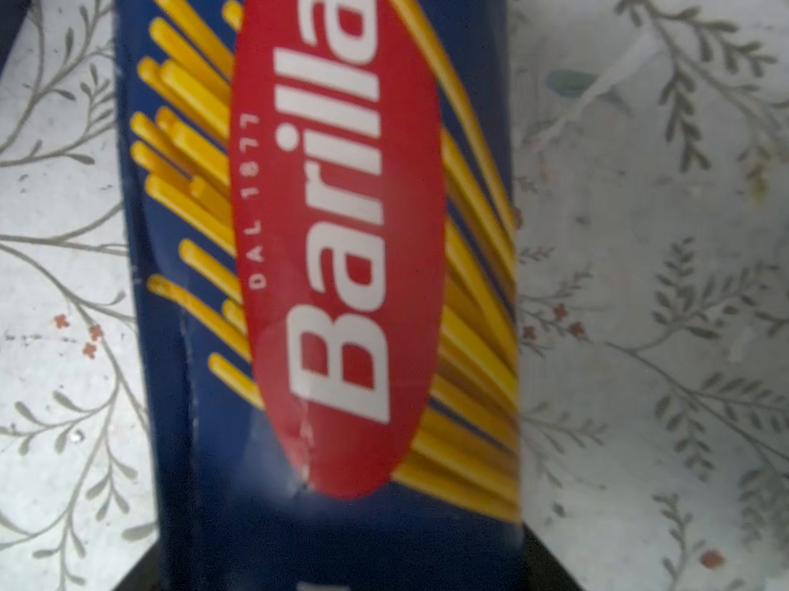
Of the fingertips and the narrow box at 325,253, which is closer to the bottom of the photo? the fingertips
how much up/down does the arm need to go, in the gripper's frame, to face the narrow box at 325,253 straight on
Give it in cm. up: 6.6
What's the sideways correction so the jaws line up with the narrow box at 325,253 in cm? left: 0.3
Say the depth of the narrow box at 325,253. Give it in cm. 5.7
